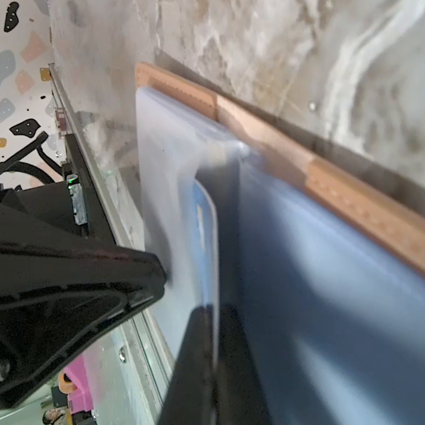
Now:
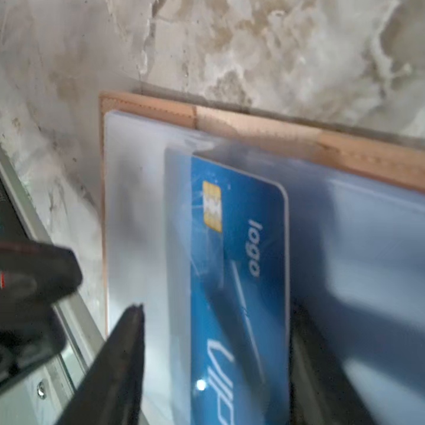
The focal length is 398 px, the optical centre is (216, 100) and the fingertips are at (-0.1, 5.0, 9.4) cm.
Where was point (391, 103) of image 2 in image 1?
[320, 43]
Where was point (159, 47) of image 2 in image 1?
[165, 27]
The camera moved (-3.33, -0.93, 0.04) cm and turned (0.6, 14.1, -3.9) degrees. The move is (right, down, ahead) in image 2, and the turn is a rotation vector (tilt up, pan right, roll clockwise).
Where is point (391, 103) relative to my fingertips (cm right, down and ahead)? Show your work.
In image 1: (320, 43)
Lens distortion: small
Corrected for the turn = (320, 43) rotated by (-0.6, -14.1, 3.9) degrees = (223, 53)
Shift in x = 223 - 391 = -168 px
Pixels from centre = 223 - 216 = 7 px
Depth = (focal length × move right - pixels from centre × move ahead) / shift = (398 × (-3.33) - 7 × 0.04) / (-168) = (-1325.34 - 0.28) / (-168) = -1325.62 / (-168) = 7.9 cm
Right of the camera = (x - centre x) × depth / focal length = (391 - 216) × 7.9 / 398 = 3.5 cm
Down from the camera = (y - centre y) × depth / focal length = (103 - 100) × 7.9 / 398 = 0.1 cm
From the fingertips = (right, down, depth) - fingertips = (3.5, 0.1, 7.9) - (-0.1, 5.0, 9.4) = (3.6, -4.9, -1.5) cm
Would closing now pinch that exact spot? no
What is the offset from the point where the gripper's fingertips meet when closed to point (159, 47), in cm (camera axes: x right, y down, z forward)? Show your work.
In image 1: (165, 27)
Lens distortion: small
Corrected for the turn = (165, 27) rotated by (-0.6, -14.1, 3.9) degrees = (66, 20)
Shift in x = 66 - 159 = -93 px
Pixels from centre = 66 - 216 = -150 px
Depth = (focal length × move right - pixels from centre × move ahead) / shift = (398 × (-3.33) - (-150) × 0.04) / (-93) = (-1325.34 - (-6)) / (-93) = -1319.34 / (-93) = 14.2 cm
Right of the camera = (x - centre x) × depth / focal length = (159 - 216) × 14.2 / 398 = -2.0 cm
Down from the camera = (y - centre y) × depth / focal length = (47 - 100) × 14.2 / 398 = -1.9 cm
From the fingertips = (right, down, depth) - fingertips = (-2.0, -1.9, 14.2) - (-0.1, 5.0, 9.4) = (-1.9, -6.9, 4.8) cm
Would closing now pinch that exact spot? no
